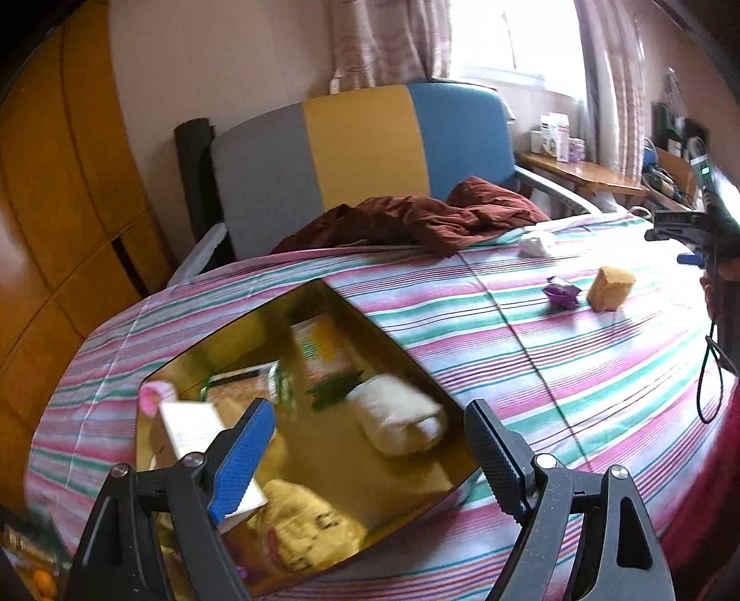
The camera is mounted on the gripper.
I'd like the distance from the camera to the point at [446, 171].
about 0.878 meters

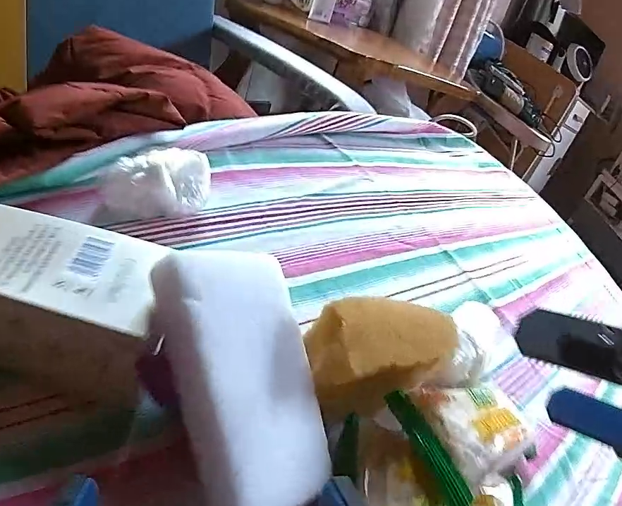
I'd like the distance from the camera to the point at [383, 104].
about 1.026 meters

